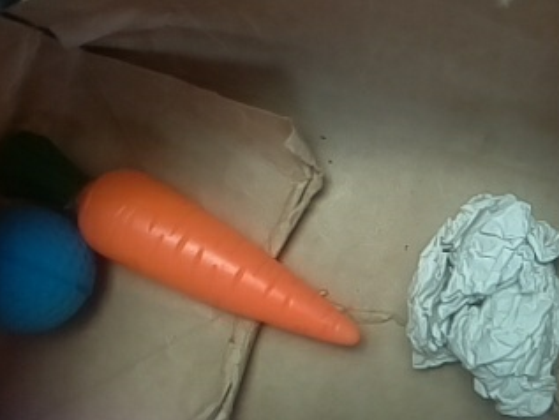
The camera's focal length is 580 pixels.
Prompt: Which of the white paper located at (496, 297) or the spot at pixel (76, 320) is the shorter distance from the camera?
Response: Going with the white paper located at (496, 297).

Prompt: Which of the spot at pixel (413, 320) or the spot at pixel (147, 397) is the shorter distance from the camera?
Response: Going with the spot at pixel (413, 320).

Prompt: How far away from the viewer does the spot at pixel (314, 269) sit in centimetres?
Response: The spot at pixel (314, 269) sits about 19.4 cm away.

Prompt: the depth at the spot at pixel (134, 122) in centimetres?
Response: Roughly 20.8 cm.

